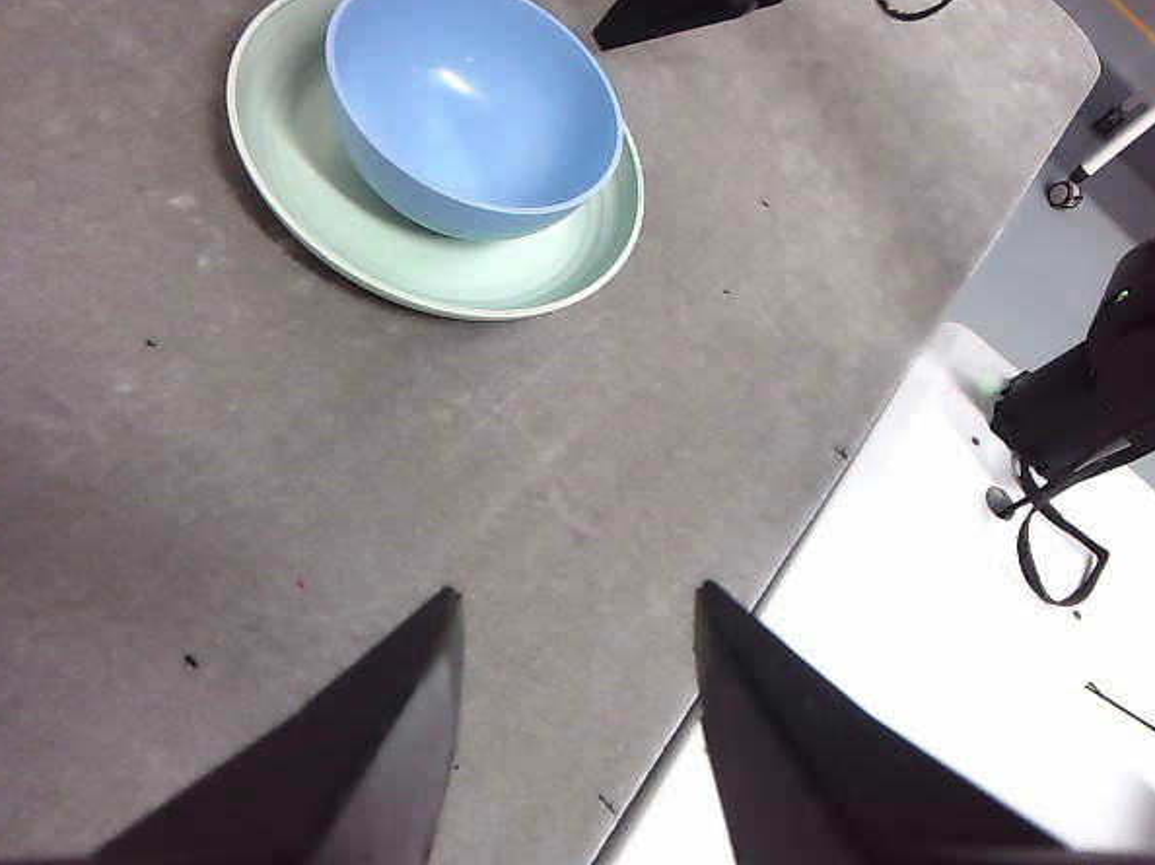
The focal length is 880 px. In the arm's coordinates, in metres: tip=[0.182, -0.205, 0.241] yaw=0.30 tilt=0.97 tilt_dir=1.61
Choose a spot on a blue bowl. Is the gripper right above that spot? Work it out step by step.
Blue bowl: pixel (479, 115)
Where the gripper would land: (359, 821)
Gap right in the picture ≈ 0.014 m
Gap up in the picture ≈ 0.324 m
Picture right, in the arm's axes = (cos(yaw), sin(yaw)) = (cos(0.30), sin(0.30)) = (0.955, 0.296)
Picture up, in the arm's axes = (-sin(yaw), cos(yaw)) = (-0.296, 0.955)
Move = gap right · picture right + gap up · picture up = 0.014 · (0.955, 0.296) + 0.324 · (-0.296, 0.955) = (-0.083, 0.314) m
New position = tip + move = (0.182, -0.205) + (-0.083, 0.314) = (0.099, 0.109) m
Distance to move = √((-0.083)² + 0.314²) = 0.325 m
Lined up (within 0.02 m)? 0.325 ≥ 0.02, so no
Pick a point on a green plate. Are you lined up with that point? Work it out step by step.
Green plate: pixel (535, 273)
Where the gripper would land: (359, 821)
Gap right in the picture ≈ 0.051 m
Gap up in the picture ≈ 0.244 m
Picture right, in the arm's axes = (cos(yaw), sin(yaw)) = (cos(0.30), sin(0.30)) = (0.955, 0.296)
Picture up, in the arm's axes = (-sin(yaw), cos(yaw)) = (-0.296, 0.955)
Move = gap right · picture right + gap up · picture up = 0.051 · (0.955, 0.296) + 0.244 · (-0.296, 0.955) = (-0.024, 0.248) m
New position = tip + move = (0.182, -0.205) + (-0.024, 0.248) = (0.158, 0.043) m
Distance to move = √((-0.024)² + 0.248²) = 0.249 m
Lined up (within 0.02 m)? 0.249 ≥ 0.02, so no
